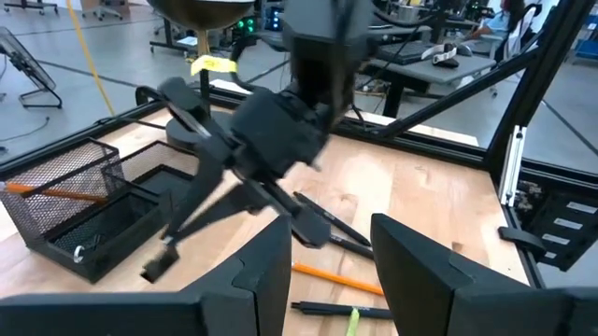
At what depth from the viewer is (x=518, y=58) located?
509 millimetres

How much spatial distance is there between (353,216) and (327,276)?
12.6cm

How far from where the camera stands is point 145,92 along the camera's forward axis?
70.4 cm

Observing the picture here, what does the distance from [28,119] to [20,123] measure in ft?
0.220

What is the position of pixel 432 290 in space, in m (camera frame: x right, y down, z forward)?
(0.028, 0.026, 0.065)

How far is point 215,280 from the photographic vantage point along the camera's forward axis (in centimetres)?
6.1

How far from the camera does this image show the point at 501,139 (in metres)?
0.576

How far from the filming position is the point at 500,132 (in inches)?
22.68

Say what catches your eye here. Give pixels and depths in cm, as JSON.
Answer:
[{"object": "pencil", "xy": [51, 190], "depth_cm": 30.8}]

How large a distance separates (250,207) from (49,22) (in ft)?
21.380

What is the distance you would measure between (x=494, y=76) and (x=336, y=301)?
0.479 metres

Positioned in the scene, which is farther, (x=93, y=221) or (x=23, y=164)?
(x=23, y=164)

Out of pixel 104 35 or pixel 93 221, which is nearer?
pixel 93 221

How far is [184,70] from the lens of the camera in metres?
3.727

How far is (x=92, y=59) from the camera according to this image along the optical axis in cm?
375.1

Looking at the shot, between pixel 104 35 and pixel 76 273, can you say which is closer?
pixel 76 273

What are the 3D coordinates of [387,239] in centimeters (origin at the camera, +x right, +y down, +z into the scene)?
(2.5, 2.0, 8.8)

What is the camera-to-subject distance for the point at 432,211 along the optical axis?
48.2 centimetres
